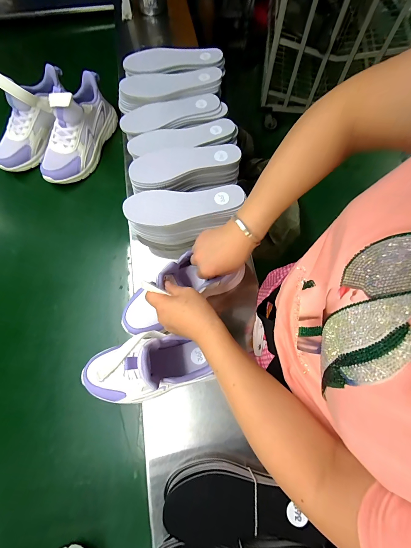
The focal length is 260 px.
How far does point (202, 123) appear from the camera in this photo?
1.916 ft

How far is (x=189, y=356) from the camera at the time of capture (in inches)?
16.84

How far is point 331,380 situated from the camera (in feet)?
0.67

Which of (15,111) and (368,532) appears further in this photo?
(15,111)

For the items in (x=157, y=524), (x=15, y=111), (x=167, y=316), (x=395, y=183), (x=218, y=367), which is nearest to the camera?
(x=395, y=183)

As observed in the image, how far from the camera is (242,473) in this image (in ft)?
1.19

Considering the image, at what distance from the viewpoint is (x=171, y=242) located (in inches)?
20.24

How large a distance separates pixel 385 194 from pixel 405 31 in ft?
4.86

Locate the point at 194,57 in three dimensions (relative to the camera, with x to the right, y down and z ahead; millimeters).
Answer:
(-26, -530, 633)

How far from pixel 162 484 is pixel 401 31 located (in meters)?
1.74

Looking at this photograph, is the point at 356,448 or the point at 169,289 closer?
the point at 356,448

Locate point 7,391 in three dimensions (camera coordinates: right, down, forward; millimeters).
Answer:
(-348, 207, 457)

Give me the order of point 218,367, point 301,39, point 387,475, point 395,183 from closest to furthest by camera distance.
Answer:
point 387,475 < point 395,183 < point 218,367 < point 301,39

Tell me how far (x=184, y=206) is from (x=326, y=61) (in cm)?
144.1

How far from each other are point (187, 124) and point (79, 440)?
0.65m

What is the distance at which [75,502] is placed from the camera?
15.81 inches

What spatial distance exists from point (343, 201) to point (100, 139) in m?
0.94

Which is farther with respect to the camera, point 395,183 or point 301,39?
point 301,39

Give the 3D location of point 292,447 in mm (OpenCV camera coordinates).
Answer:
(79, 159, 240)

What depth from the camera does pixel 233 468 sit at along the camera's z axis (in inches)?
14.44

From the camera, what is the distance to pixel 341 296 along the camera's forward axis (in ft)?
0.72

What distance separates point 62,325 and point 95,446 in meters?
0.22

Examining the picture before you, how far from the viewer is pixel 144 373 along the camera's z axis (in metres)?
0.33
